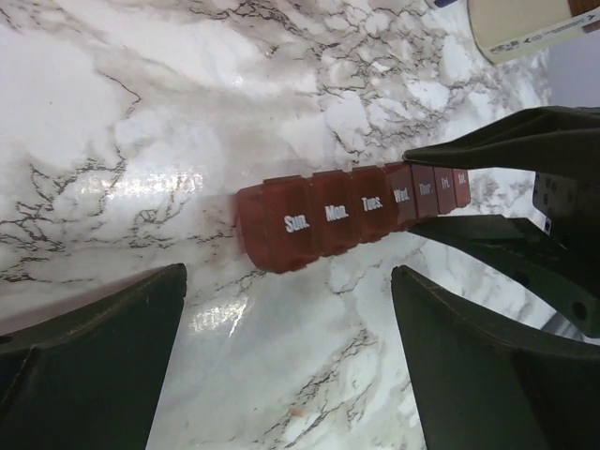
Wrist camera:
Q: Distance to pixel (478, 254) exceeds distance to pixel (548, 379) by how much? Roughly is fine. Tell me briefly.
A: About 0.15 m further away.
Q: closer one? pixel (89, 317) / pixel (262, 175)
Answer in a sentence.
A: The nearer one is pixel (89, 317).
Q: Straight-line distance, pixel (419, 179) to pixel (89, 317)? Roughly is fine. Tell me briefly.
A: Best guess: 0.19 m.
